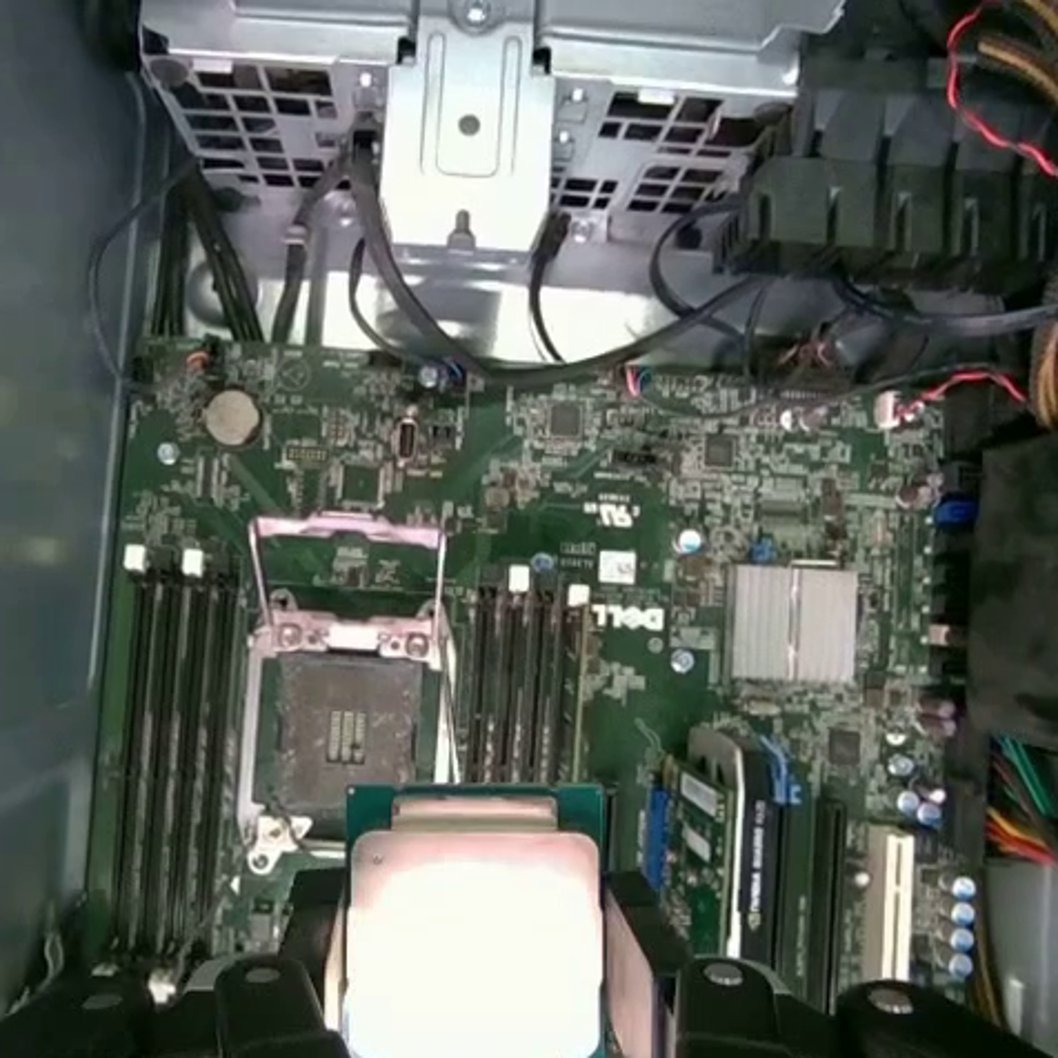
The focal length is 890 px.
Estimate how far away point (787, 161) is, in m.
0.257
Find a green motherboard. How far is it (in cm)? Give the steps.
Position in the image: (676, 572)
Endpoints: (109, 649), (926, 694)
Size in pixels = √((926 − 109)² + (694 − 649)²) = 818 px
Physical size ≈ 30.1 cm
Distance from the camera = focal length × physical size ÷ size in pixels = 890 × 30.1 ÷ 818 = 32.7 cm
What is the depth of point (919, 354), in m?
0.324
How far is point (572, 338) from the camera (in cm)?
34.3
